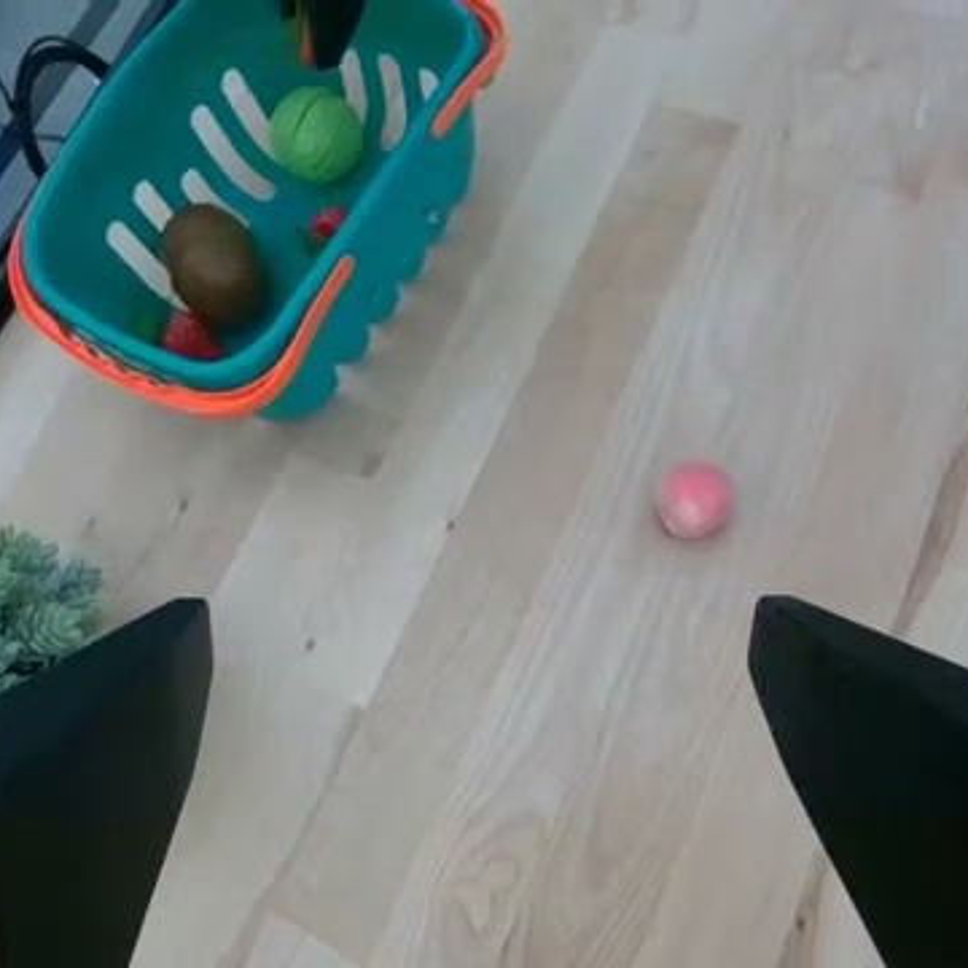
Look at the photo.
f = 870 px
Question: By how much should the gripper move forward to bring its tips level with the pink-red ball at x=700, y=488 in cm? No need to be exact. Reply in plain English.
Answer: The gripper's remaining advance to be level with the pink-red ball at x=700, y=488 is 25 cm.

Question: Move the end effector until it points at the green ball at x=315, y=146 — how far in each direction, sideways and vertical in cm? No need to be exact. Reply in plain English.
Answer: The gripper is lined up with the green ball at x=315, y=146 once it moves 6 cm left and 7 cm up.

Question: In the left-right direction, how far is the pink-red ball at x=700, y=488 from the fingers in cm? No need to be exact. Reply in plain English.
Answer: Compared with the fingertips, the pink-red ball at x=700, y=488 sits off to the side by 11 cm right.

